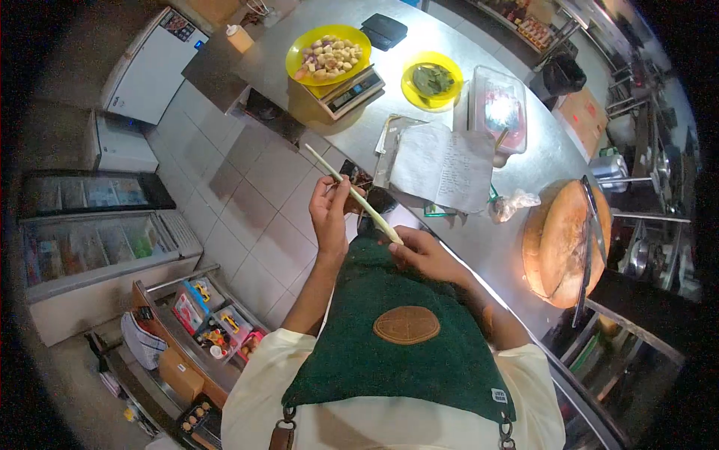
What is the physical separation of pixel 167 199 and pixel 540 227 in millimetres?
2667

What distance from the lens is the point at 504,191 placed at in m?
0.53

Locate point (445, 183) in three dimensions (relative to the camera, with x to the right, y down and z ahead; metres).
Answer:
(0.223, -0.109, 0.547)

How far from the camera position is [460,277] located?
362 millimetres

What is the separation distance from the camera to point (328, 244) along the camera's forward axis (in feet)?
1.23

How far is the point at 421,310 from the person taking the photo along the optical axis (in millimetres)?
296

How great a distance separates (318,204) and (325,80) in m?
0.32

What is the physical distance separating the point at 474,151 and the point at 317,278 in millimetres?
453

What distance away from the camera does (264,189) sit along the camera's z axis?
1.50 metres

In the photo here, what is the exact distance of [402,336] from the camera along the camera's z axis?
0.801 feet

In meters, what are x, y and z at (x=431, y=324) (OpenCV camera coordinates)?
(0.091, 0.122, 0.257)

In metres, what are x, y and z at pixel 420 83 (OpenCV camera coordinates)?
(0.170, -0.391, 0.525)

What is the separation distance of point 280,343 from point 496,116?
702mm

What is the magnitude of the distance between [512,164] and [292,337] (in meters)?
0.70

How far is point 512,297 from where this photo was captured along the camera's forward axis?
1.959ft

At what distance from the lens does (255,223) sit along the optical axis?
1564 millimetres

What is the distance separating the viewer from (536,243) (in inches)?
18.57
